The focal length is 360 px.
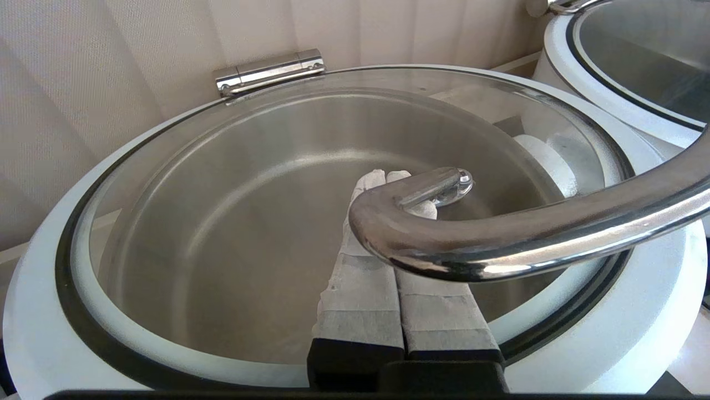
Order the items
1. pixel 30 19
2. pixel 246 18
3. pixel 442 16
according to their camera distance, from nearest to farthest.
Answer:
pixel 30 19
pixel 246 18
pixel 442 16

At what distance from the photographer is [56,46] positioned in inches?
11.71

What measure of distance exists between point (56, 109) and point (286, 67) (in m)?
0.213

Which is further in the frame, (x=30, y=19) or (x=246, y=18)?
(x=246, y=18)

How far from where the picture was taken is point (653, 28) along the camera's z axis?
0.464 meters

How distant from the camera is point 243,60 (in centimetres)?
37.3

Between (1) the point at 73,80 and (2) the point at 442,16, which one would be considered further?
(2) the point at 442,16

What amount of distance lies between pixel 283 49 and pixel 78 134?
0.218 meters

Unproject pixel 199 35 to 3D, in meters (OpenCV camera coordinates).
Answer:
(-0.147, -0.160, 0.340)

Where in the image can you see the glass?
[210, 222]

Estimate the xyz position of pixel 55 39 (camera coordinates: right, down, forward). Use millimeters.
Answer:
(-245, -136, 294)

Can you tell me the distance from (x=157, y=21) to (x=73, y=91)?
0.099 meters

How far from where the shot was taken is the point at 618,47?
0.460 meters

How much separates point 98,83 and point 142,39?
58 mm

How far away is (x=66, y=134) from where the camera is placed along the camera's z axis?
0.342m

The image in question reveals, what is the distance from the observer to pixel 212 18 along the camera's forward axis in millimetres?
334

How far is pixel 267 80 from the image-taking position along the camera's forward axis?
0.371 meters

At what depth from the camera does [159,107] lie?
365 mm
